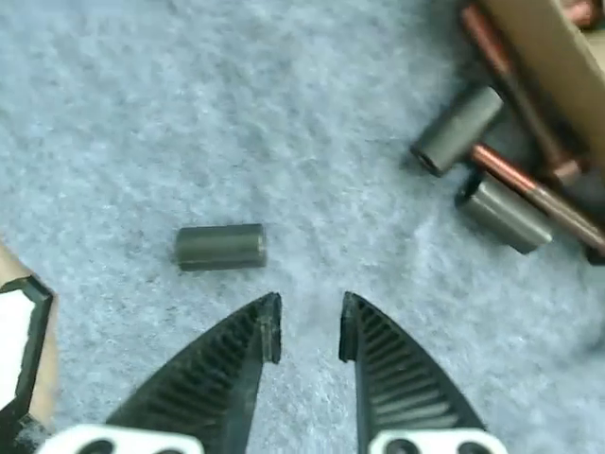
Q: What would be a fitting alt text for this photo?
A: A gripper reaches over a grey surface scattered with dark cylinders and copper-coloured rods.
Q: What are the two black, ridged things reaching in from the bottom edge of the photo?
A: They are the fingers of a gripper.
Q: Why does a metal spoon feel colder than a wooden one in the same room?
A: Metal conducts heat away from your hand faster than wood does.
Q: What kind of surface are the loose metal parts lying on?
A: A mottled grey, felt-like surface
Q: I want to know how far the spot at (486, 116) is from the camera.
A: Approximately 15.7 centimeters
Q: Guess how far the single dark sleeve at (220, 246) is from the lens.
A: Approximately 16.7 centimeters
